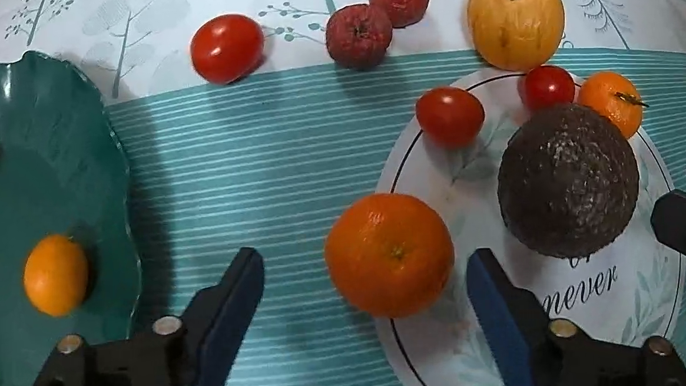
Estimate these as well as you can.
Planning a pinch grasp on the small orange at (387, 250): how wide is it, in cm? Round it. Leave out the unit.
4
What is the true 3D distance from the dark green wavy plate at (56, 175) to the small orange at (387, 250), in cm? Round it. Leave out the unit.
17
